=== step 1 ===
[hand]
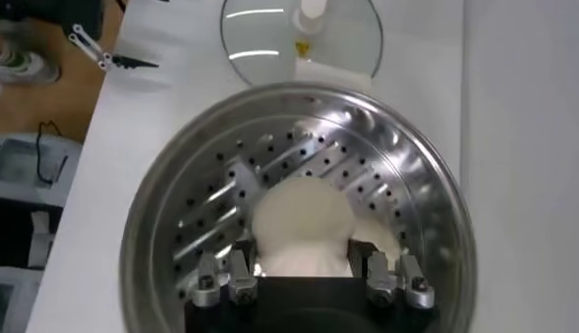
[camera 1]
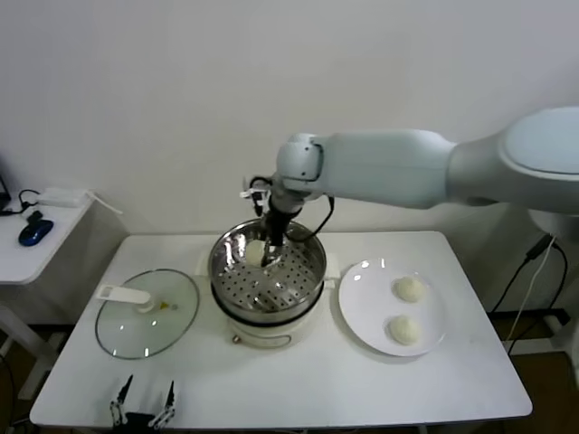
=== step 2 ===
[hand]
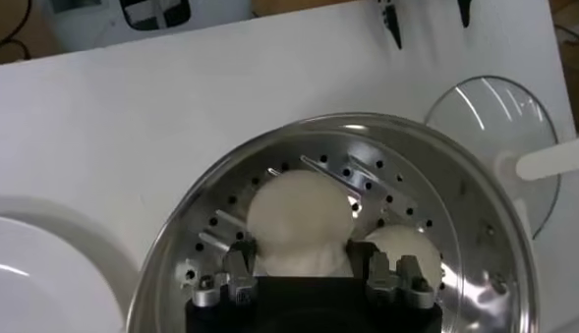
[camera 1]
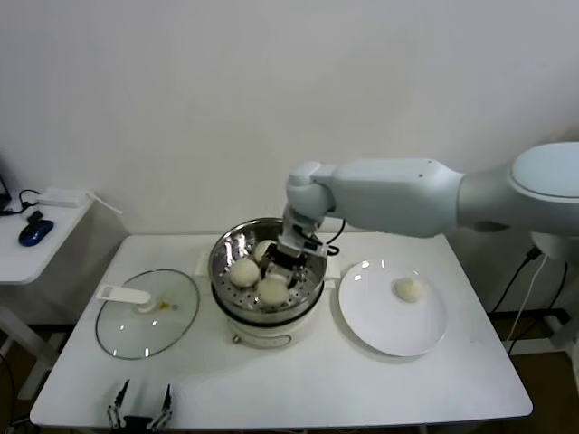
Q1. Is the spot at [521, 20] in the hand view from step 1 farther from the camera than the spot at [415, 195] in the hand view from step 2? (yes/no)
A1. yes

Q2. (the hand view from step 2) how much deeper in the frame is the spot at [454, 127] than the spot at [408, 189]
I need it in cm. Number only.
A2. 20.2

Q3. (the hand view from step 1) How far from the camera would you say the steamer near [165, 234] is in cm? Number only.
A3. 30.5

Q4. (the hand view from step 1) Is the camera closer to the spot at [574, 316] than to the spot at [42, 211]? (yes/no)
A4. yes

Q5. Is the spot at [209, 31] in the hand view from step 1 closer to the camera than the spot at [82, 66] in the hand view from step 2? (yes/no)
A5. no

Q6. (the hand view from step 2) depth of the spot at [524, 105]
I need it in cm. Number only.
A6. 54.5

